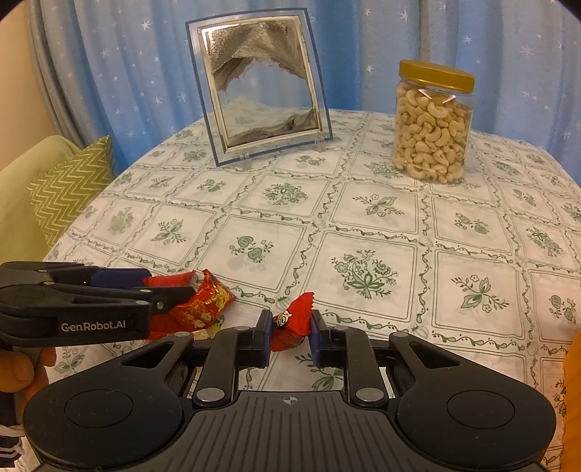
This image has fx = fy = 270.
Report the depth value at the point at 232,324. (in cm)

Roughly 19.0 cm from the viewpoint.

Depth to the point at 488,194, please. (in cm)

26.2 cm.

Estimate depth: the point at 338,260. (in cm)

Looks like 22.1 cm.

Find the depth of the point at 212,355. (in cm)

About 7.5 cm.

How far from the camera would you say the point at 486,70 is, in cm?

About 38.0 cm from the camera.

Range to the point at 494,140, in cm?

38.4 cm, roughly.

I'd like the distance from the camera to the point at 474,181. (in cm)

Its depth is about 28.3 cm.

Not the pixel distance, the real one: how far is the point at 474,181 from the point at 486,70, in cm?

It comes to 38.1 cm.

